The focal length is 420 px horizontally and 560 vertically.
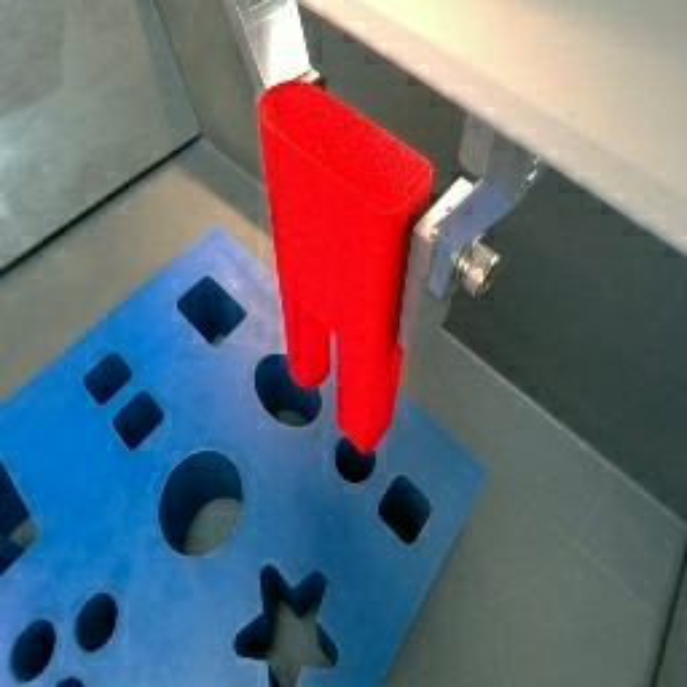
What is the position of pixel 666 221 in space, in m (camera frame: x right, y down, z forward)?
(0.049, -0.014, 0.061)

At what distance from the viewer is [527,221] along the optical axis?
10.41 inches

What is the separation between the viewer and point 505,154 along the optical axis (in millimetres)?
90

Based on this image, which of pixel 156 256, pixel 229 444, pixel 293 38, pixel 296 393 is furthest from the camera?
pixel 156 256

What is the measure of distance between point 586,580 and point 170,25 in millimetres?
503

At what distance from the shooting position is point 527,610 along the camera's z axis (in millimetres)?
239

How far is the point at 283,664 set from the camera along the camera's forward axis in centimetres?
22.3

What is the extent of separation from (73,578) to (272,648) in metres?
0.103

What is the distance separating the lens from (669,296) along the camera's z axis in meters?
0.228

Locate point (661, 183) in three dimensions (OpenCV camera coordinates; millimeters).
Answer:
(47, -17, 60)

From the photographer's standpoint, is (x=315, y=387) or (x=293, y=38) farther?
(x=315, y=387)

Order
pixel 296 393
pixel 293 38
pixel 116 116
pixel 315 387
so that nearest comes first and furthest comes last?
pixel 293 38, pixel 315 387, pixel 296 393, pixel 116 116

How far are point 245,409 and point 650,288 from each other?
0.234 m

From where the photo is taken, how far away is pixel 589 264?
0.818ft

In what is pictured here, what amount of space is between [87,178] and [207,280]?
0.635ft

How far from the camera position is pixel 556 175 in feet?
0.802

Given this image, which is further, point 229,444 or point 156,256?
point 156,256

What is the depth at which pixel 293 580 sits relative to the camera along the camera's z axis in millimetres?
198

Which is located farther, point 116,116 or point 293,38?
point 116,116

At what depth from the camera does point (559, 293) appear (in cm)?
26.7

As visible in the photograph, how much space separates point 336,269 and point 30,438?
207 mm

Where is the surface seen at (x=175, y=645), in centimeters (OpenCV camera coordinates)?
(-7.1, 10.1, 18.4)

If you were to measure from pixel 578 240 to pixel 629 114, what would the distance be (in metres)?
0.214
